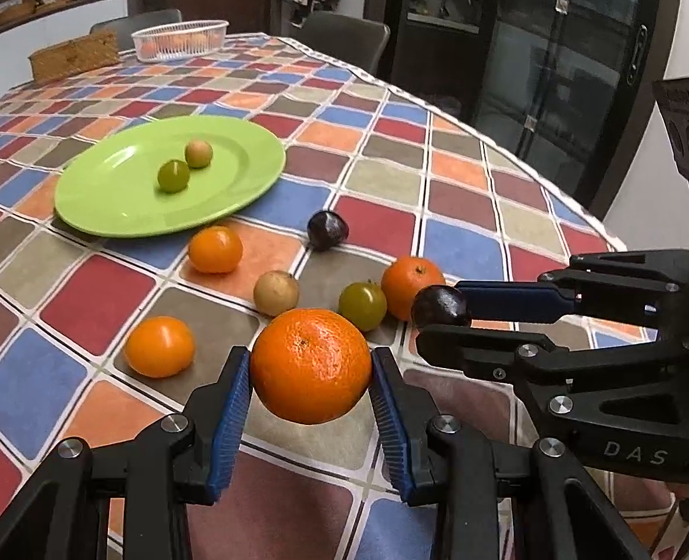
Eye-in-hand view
nearer the camera, the point at (287, 538) or the point at (72, 36) - the point at (287, 538)
the point at (81, 211) camera depth - 23.1 cm
sensor-to-point at (315, 296) distance - 22.5 cm
estimated 3D distance, the point at (315, 296) to the point at (72, 36) - 202.6 cm
camera depth of the point at (113, 404) - 15.1 cm
lens-to-point at (436, 243) distance - 27.9 cm
